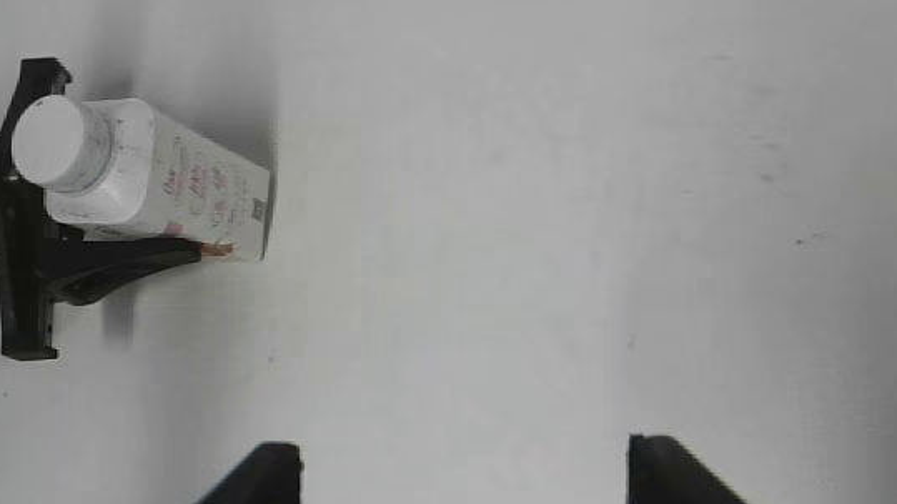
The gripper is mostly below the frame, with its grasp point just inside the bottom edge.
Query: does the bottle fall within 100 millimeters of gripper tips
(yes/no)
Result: no
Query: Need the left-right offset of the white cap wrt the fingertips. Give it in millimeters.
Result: left: 161
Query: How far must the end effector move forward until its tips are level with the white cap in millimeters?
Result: 246
